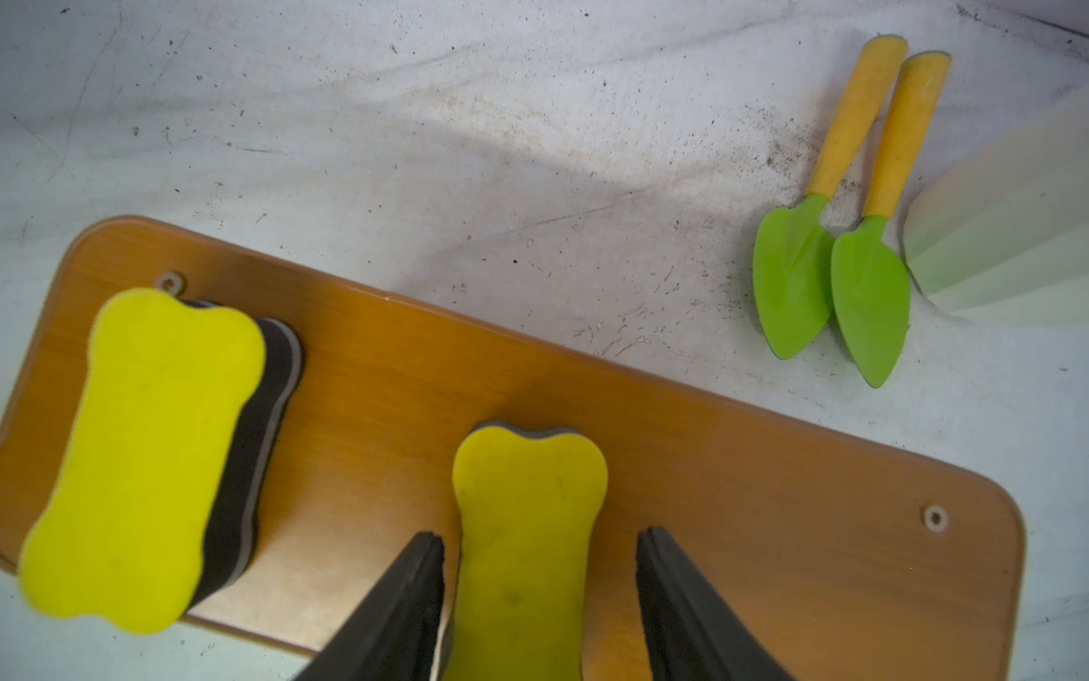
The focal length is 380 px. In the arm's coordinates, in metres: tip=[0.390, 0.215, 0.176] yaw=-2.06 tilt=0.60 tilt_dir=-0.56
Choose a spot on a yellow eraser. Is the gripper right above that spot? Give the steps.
Yellow eraser: at (528, 483)
Spot straight below the gripper: (541, 551)
Offset right in the picture: about -0.003 m
Offset up in the picture: about 0.016 m
Picture right, in the arm's axes = (cos(yaw), sin(yaw)) = (cos(-2.06), sin(-2.06)) = (-0.470, -0.883)
Picture up, in the arm's axes = (-sin(yaw), cos(yaw)) = (0.883, -0.470)
Move = offset right * picture right + offset up * picture up = -0.003 * (-0.470, -0.883) + 0.016 * (0.883, -0.470) = (0.016, -0.005) m
Goal = tip + move = (0.390, 0.215) + (0.016, -0.005) = (0.406, 0.210) m
Length of the move = sqrt(0.016^2 + (-0.005)^2) = 0.017 m
Lined up (within 0.02 m)? 0.017 < 0.02, so yes
